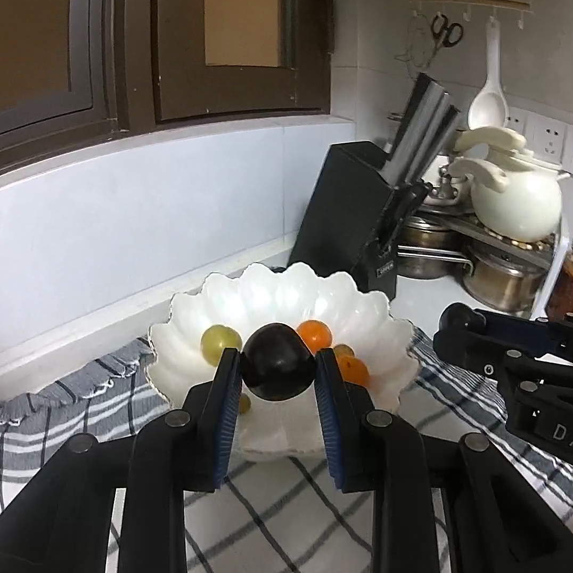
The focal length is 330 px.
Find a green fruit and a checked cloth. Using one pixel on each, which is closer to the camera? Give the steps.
Green fruit: at (217, 336), depth ~ 35.5 cm
Checked cloth: at (279, 535), depth ~ 20.9 cm
Compare the depths: 20.9 < 35.5
Answer: checked cloth
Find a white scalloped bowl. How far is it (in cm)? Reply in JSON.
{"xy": [259, 297], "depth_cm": 44.0}
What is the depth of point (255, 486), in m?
0.25
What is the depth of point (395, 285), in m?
0.48
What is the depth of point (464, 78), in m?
0.42
